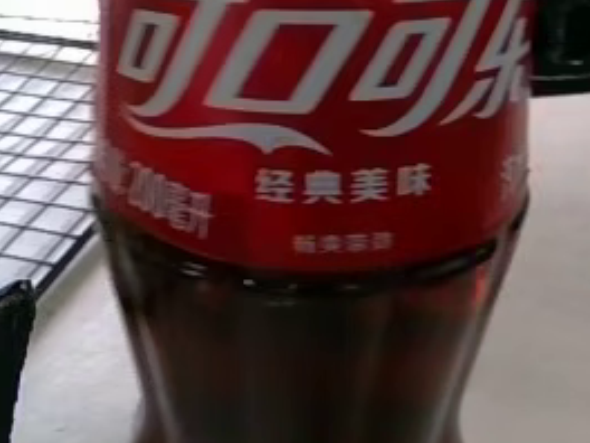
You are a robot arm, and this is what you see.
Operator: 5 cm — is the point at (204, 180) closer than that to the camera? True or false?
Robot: false
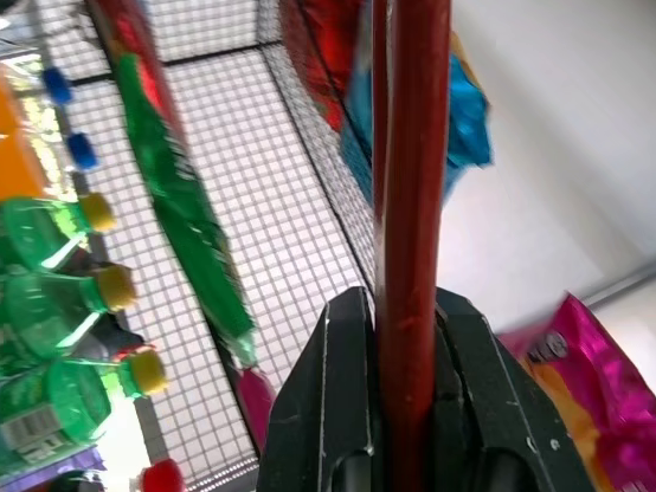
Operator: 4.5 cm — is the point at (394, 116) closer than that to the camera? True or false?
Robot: false
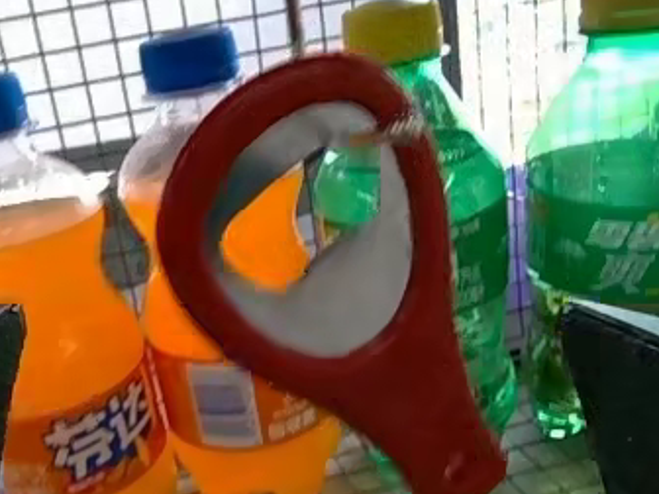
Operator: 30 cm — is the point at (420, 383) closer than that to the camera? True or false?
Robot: true
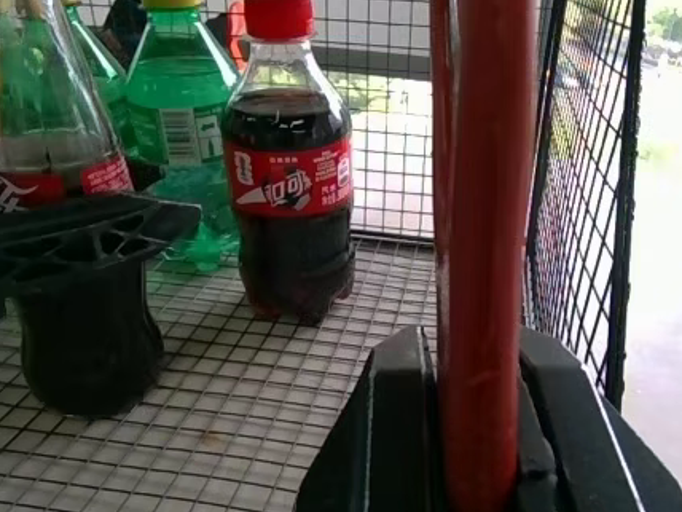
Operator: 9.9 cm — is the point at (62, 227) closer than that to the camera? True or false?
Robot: false
